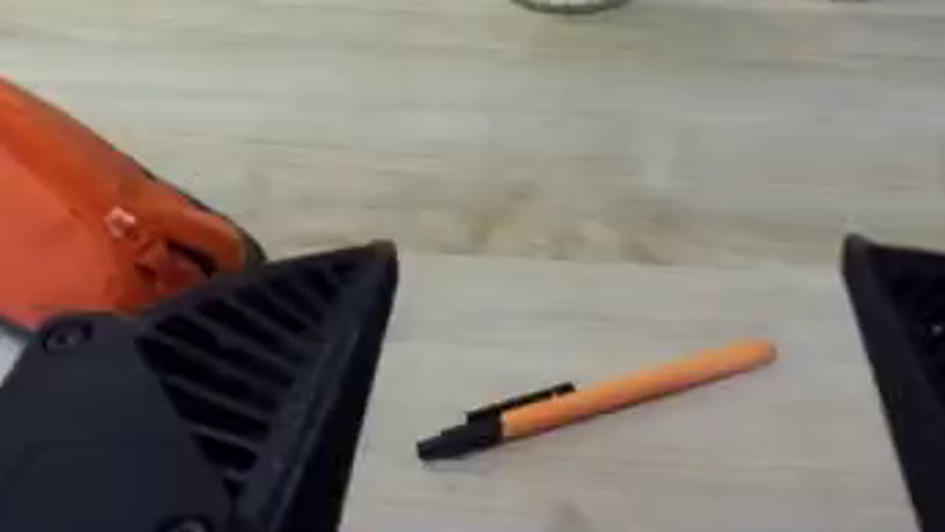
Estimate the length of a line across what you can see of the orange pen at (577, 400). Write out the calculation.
True size ~ 14.4 cm
Opposite edges: (416, 447), (771, 344)
Size in pixels = sqrt((771 - 416)**2 + (447 - 344)**2) = 370 px
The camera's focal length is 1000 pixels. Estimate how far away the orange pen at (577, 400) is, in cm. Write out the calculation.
Distance = focal length * true size / size in pixels = 1000 * 14.4 / 370 = 38.9 cm
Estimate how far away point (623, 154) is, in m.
0.485
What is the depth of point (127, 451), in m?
0.119
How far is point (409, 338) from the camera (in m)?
0.416
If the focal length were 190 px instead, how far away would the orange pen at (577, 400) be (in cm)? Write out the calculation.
Distance = focal length * true size / size in pixels = 190 * 14.4 / 370 = 7.4 cm
